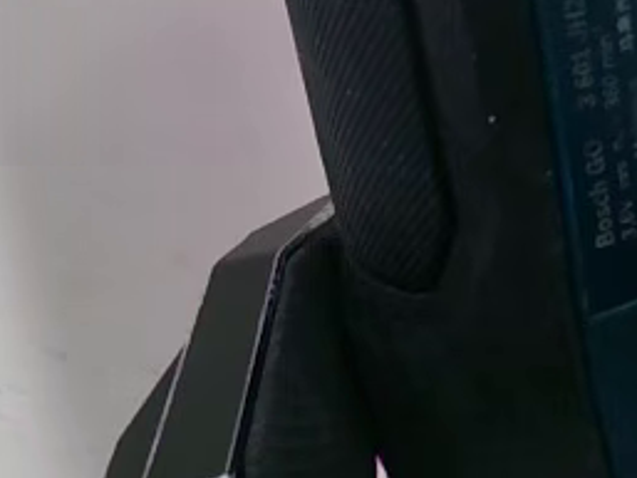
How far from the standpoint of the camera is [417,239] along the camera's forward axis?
0.07 meters

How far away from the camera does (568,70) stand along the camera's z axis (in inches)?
2.59

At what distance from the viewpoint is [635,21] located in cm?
6.6

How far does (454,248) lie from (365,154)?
0.40 inches

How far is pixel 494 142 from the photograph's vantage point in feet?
0.23

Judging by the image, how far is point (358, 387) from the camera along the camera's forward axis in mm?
89

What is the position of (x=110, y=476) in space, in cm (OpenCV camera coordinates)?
(-1.4, 1.6, 7.2)

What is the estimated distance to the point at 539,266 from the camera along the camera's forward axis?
0.07 m

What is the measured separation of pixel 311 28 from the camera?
74mm

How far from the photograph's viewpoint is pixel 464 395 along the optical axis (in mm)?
80

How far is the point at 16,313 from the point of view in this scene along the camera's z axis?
205mm

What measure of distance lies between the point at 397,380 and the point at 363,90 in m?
0.03

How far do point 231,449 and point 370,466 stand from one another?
0.97 inches

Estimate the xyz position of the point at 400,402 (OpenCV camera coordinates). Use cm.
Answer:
(0.7, 1.4, 8.5)

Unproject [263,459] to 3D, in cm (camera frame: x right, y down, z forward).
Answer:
(-0.3, 1.5, 6.9)
